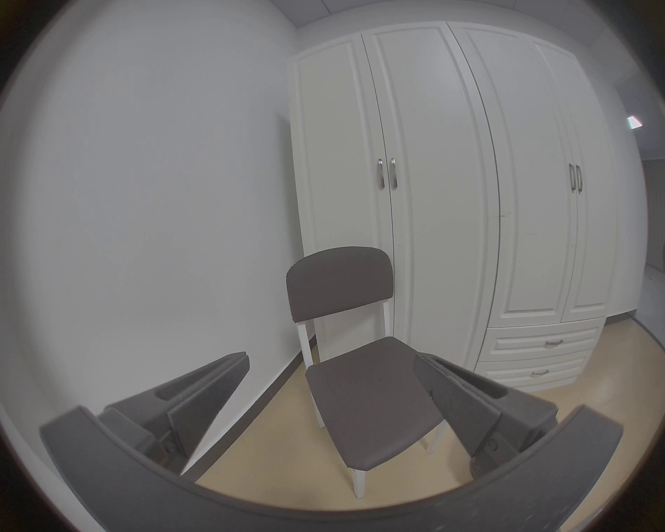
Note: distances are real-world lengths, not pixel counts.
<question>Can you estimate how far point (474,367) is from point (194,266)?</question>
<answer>123.2 centimeters</answer>
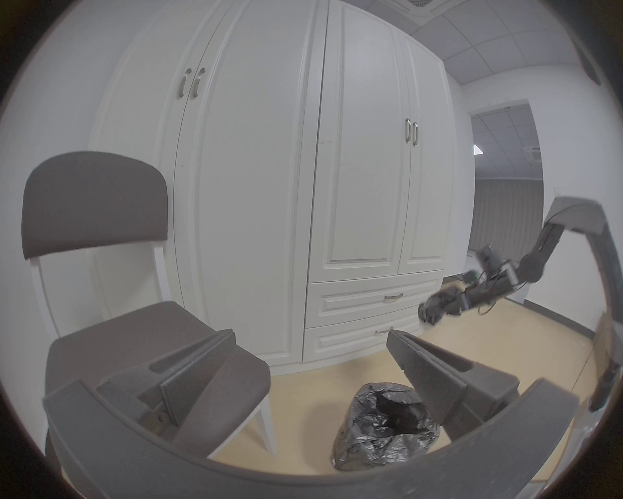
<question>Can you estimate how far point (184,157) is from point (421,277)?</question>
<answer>103.2 centimeters</answer>
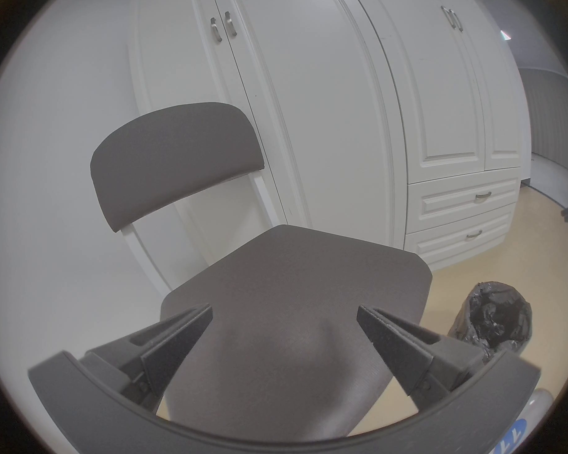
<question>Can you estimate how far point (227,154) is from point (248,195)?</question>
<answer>16.6 centimeters</answer>
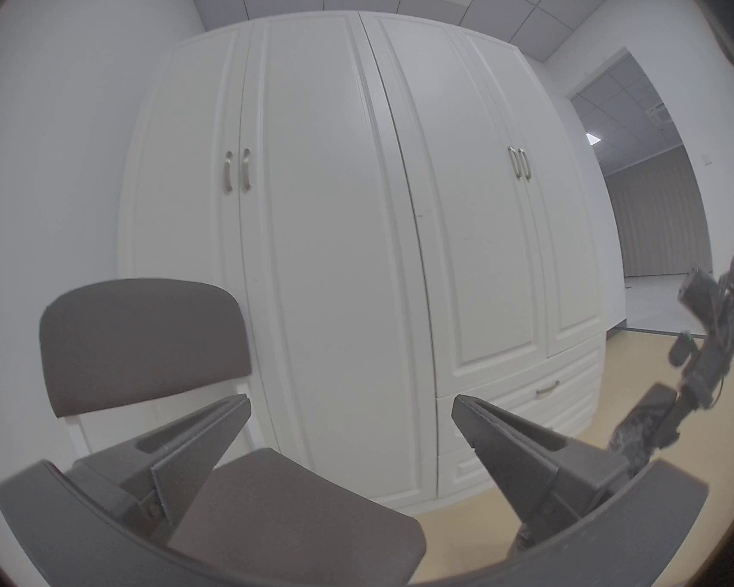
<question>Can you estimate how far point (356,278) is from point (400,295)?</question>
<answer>10.7 centimeters</answer>
